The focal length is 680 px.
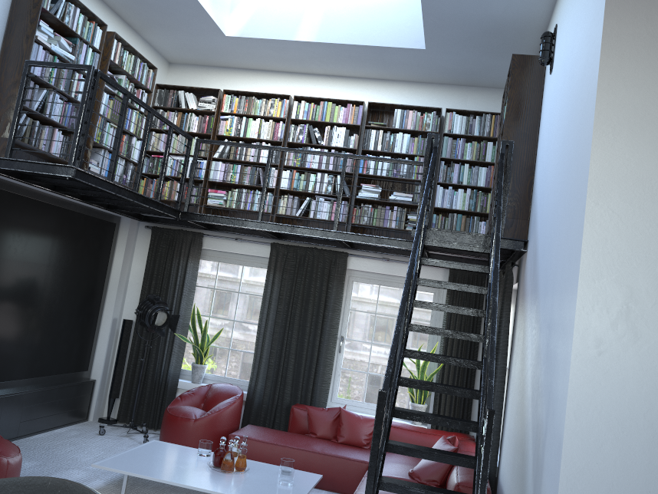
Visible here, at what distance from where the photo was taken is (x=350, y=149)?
7859 mm

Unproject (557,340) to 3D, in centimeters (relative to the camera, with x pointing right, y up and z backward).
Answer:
(116, -48, -354)

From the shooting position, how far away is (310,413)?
289 inches

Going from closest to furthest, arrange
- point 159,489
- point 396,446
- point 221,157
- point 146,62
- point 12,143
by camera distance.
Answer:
point 396,446
point 12,143
point 159,489
point 146,62
point 221,157

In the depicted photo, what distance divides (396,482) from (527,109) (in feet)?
11.2

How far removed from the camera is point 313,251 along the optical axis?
7971 millimetres

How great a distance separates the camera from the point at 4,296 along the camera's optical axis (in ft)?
20.7

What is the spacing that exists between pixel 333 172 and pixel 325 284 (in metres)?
1.31

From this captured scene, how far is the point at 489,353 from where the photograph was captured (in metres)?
4.00

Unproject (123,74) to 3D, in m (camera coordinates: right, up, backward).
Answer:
(-2.21, 1.86, -7.15)

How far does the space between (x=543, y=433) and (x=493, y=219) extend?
7.88ft

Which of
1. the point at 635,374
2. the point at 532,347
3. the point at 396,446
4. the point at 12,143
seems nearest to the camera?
the point at 635,374

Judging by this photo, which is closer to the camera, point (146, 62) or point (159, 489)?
point (159, 489)

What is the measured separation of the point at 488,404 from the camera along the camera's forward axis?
12.2ft

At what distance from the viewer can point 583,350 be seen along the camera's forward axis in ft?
10.1

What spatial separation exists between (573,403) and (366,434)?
4350 millimetres

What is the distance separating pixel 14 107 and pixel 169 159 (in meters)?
2.82

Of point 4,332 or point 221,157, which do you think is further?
point 221,157

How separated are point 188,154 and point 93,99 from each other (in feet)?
6.73

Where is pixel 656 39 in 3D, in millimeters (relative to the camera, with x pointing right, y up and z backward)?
(1534, 971, -3167)

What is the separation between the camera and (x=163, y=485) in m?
6.01

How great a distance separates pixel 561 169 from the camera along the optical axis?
13.5 feet

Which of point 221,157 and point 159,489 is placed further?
point 221,157
